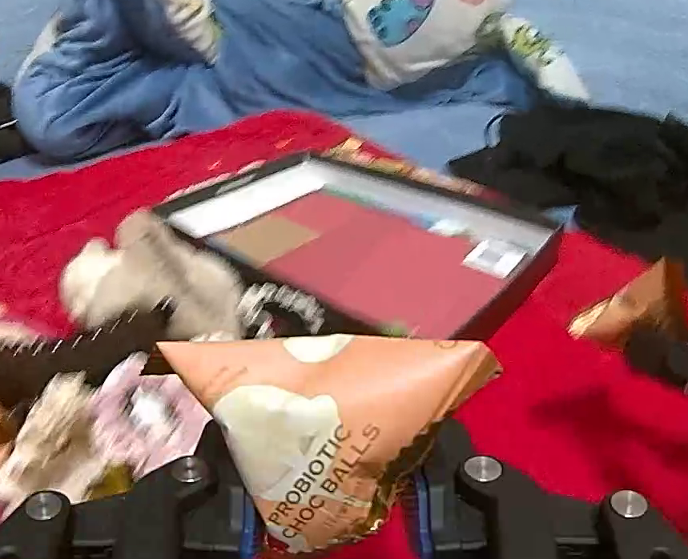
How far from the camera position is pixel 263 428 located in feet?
0.244

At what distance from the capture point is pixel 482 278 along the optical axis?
373 mm

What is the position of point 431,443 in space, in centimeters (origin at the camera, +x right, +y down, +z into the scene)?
(1.6, 2.9, 8.4)

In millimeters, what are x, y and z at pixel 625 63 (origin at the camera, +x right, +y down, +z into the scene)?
(601, -443, 838)

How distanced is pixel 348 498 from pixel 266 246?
36.5 cm

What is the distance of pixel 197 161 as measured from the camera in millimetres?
671

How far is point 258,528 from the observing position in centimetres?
7.7

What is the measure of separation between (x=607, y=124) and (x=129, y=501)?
63.7 cm

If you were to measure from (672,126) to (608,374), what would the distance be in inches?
15.90

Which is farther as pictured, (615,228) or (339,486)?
(615,228)

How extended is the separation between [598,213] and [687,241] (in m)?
0.103

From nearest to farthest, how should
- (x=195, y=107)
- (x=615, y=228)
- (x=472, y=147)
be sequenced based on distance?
(x=615, y=228), (x=472, y=147), (x=195, y=107)

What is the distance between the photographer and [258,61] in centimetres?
88.1

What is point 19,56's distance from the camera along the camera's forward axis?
98.5cm

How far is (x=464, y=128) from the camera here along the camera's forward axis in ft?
2.664

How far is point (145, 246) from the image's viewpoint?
0.293 metres

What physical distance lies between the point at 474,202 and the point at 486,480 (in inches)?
15.35

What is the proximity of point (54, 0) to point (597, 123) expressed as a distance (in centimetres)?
126.8

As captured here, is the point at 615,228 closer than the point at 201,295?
No

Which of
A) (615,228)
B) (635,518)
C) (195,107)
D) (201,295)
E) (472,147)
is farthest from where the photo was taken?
(195,107)

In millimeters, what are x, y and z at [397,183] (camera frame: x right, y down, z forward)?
(55, -97, 490)

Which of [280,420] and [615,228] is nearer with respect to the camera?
[280,420]

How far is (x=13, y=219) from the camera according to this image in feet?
1.702
